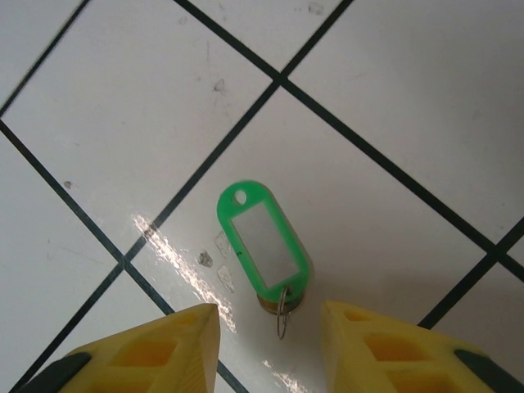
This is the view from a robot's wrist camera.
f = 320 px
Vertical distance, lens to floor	123 mm
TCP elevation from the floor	30 mm
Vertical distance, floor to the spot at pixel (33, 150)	0 mm
